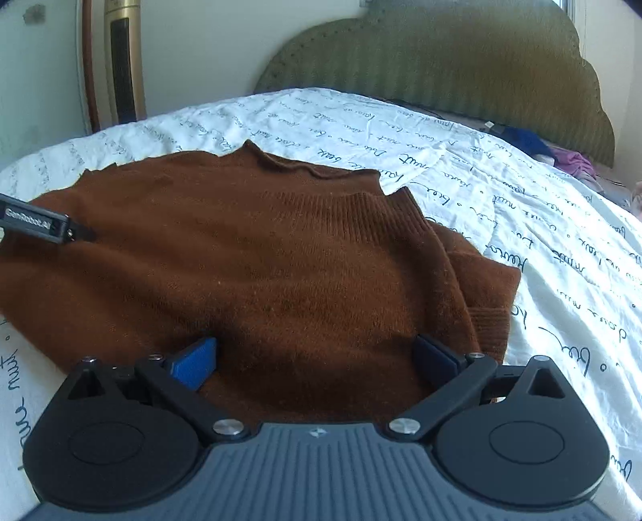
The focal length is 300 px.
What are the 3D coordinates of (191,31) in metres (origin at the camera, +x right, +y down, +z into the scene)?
(-0.471, -0.893, 0.790)

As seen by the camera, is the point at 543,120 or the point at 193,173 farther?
the point at 543,120

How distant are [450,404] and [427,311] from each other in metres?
0.095

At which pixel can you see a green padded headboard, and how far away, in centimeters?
[441,67], 91.3 centimeters

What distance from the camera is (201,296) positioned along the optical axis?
14.9 cm

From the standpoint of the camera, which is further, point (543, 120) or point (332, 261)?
point (543, 120)

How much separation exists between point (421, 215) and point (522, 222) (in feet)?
0.535

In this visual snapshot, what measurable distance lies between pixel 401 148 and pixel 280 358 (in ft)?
1.254

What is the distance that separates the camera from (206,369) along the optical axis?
0.362ft

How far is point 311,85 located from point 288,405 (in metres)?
1.114

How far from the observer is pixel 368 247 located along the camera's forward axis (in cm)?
19.9

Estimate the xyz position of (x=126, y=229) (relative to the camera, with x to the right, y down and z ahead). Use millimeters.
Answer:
(-144, -30, 193)

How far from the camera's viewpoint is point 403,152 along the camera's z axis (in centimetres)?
38.7

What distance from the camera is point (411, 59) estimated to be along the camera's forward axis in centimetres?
89.6

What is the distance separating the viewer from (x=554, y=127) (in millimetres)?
1044

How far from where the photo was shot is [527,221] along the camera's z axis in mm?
278

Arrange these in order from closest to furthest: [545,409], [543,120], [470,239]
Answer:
[545,409]
[470,239]
[543,120]

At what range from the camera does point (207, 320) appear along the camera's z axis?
0.140m
